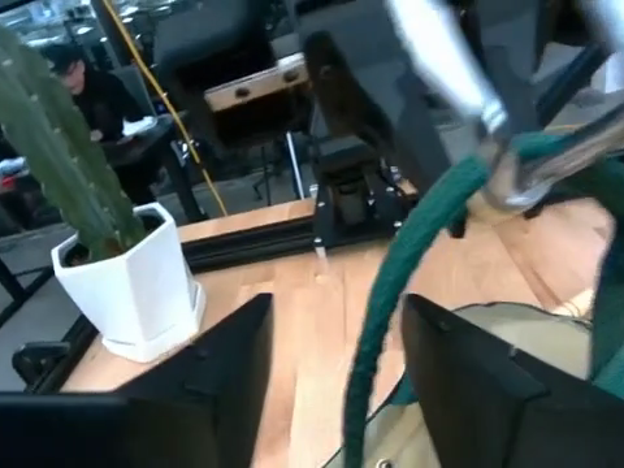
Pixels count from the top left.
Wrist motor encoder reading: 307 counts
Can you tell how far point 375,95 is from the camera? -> 14.3 cm.
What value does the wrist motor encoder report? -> The wrist motor encoder reports 307 counts.
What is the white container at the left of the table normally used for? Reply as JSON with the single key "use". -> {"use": "holding a growing plant"}
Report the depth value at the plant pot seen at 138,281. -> 43.6 cm.
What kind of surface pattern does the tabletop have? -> The tabletop has a light wood grain pattern with visible plank joins.
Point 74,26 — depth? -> 286.0 cm.
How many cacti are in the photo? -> There is one cactus in the photo.
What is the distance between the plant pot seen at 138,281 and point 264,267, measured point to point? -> 20.2 cm.
